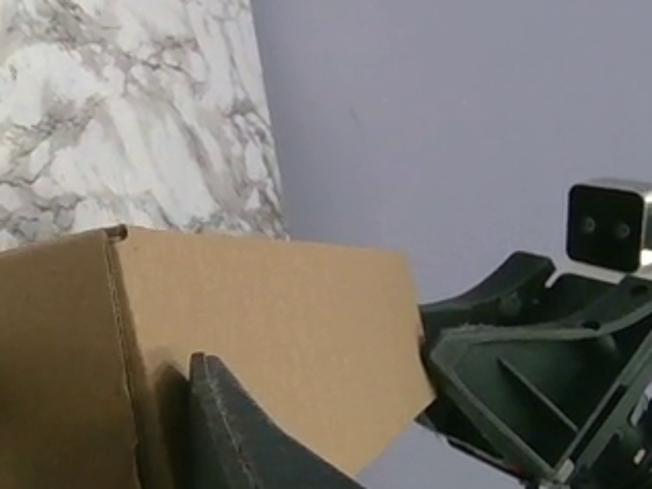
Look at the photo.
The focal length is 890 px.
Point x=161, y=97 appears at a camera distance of 63.8 centimeters.
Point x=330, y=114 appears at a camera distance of 92.3 centimeters.
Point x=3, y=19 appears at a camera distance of 45.0 centimeters.
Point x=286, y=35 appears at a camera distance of 93.9 centimeters.
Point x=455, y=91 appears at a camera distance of 89.3 centimeters.
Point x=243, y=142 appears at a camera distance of 80.2 centimeters.
